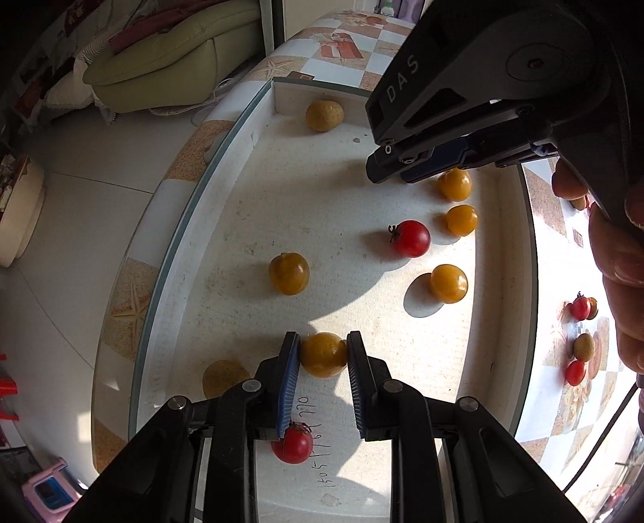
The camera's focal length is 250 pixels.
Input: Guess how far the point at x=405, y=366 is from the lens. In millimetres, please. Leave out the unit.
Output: 129
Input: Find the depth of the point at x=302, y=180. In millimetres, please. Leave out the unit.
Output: 156
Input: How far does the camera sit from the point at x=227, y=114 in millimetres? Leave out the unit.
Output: 172
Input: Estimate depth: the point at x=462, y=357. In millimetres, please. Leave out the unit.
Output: 132
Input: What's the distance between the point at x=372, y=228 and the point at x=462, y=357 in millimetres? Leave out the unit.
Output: 99
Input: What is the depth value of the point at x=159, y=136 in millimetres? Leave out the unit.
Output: 859
